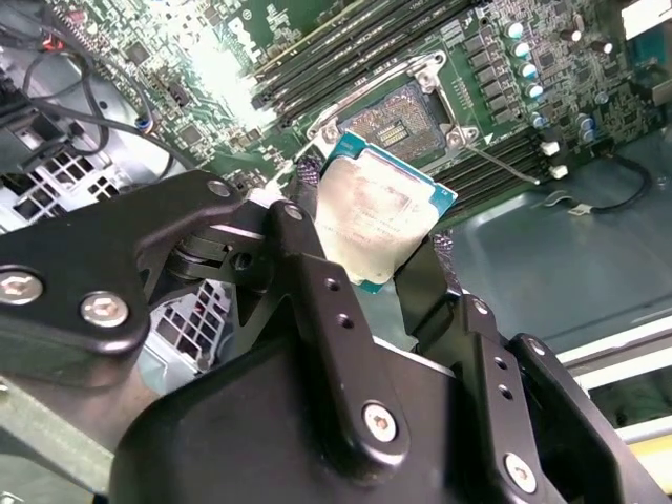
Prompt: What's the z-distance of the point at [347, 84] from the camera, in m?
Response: 0.268 m

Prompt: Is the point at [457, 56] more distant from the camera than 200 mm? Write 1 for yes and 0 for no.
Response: 1

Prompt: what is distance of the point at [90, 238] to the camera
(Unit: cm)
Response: 7.1 cm

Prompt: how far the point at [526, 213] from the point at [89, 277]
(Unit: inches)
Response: 11.7 in

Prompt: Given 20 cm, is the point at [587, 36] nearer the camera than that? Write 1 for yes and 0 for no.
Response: 0

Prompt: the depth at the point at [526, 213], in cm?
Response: 30.0 cm

